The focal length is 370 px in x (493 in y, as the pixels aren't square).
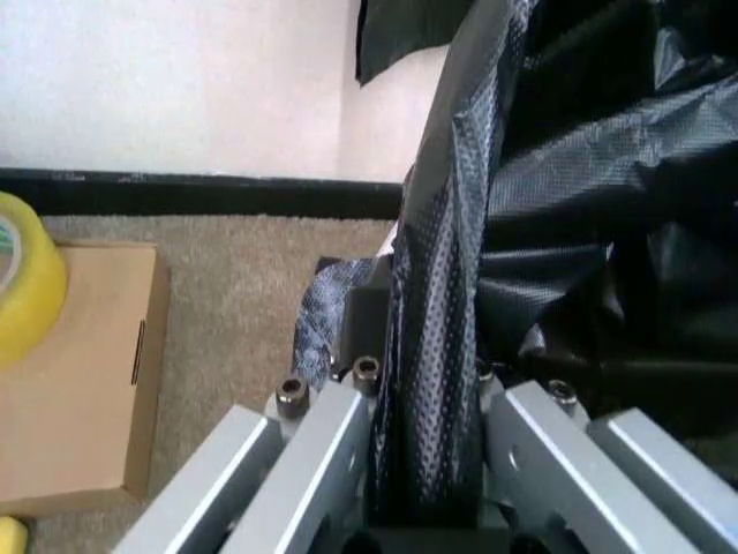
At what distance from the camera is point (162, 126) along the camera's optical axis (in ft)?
1.288

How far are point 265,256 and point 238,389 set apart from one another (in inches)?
5.35

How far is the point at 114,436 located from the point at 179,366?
96 mm

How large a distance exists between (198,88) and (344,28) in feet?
0.489

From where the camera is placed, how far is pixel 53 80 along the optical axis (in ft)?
1.115

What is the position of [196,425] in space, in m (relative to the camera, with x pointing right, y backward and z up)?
(-0.177, -0.388, -0.114)

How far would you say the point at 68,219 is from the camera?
454 millimetres

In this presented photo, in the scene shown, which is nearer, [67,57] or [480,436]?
[480,436]

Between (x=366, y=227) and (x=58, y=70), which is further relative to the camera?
(x=366, y=227)

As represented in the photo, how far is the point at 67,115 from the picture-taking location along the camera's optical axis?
1.215 feet

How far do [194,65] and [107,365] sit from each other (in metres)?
0.223

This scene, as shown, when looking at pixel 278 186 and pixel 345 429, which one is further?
pixel 278 186

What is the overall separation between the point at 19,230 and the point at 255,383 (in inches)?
9.41

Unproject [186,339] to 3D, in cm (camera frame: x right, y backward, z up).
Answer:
(-20.4, -42.2, -5.2)

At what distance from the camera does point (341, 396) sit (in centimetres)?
8.5

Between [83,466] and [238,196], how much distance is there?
10.73 inches

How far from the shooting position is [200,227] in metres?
0.484

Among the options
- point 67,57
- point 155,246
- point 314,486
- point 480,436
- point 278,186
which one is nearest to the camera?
point 314,486

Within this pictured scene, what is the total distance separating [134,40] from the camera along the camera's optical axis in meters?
0.322

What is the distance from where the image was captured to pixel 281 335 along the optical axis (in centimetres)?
44.7

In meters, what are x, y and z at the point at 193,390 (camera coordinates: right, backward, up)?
(-0.187, -0.402, -0.090)

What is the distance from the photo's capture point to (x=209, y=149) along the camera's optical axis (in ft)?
1.397

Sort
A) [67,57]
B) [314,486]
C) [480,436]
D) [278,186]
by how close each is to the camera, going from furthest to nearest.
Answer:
[278,186], [67,57], [480,436], [314,486]
